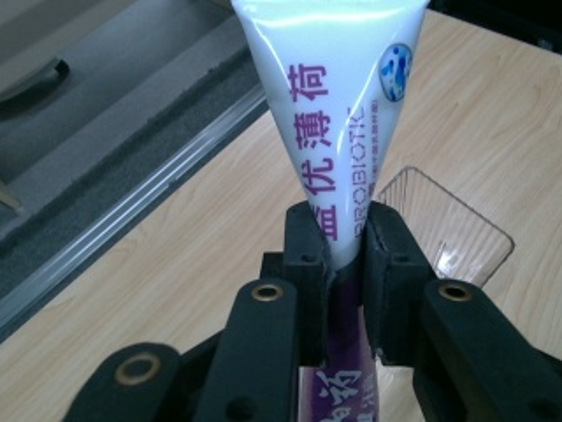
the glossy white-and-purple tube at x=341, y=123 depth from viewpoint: 78 millimeters
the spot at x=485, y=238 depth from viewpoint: 258 millimeters
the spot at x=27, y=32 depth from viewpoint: 1087 millimeters
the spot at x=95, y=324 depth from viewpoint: 384 millimeters
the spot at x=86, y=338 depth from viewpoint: 379 millimeters
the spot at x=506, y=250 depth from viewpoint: 241 millimeters
